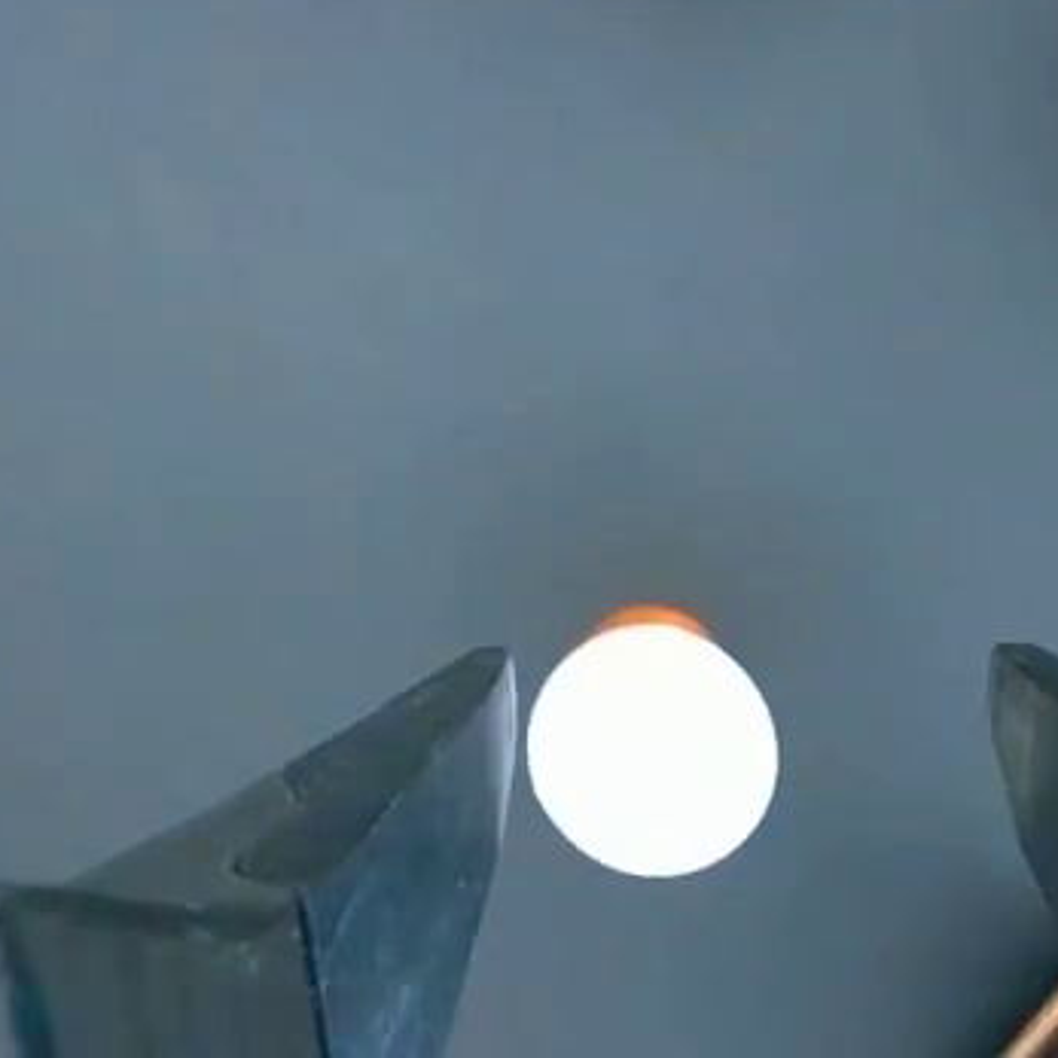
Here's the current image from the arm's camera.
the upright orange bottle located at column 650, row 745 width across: 5cm
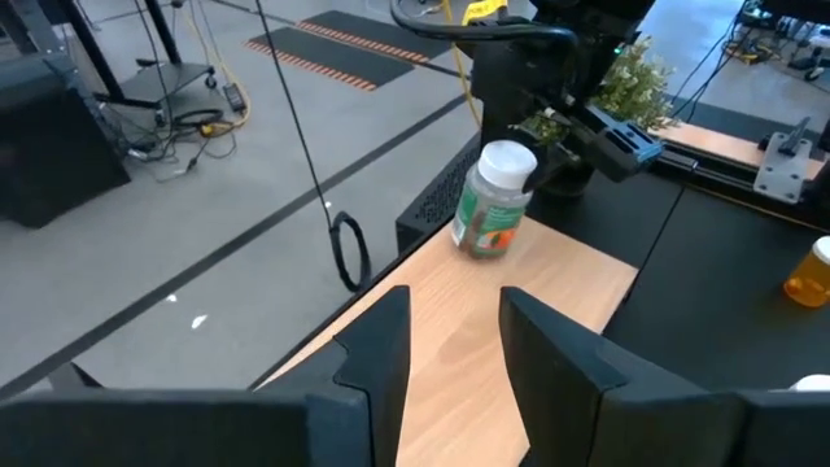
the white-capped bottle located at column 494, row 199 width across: 6cm
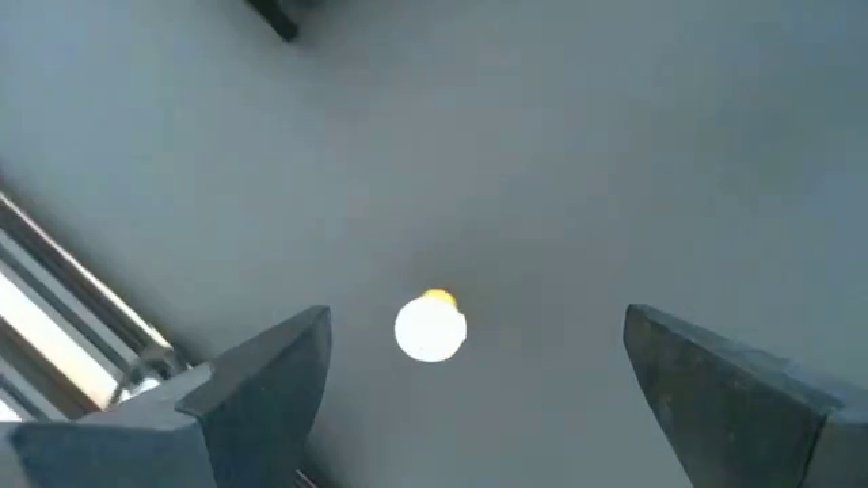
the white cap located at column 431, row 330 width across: 3cm
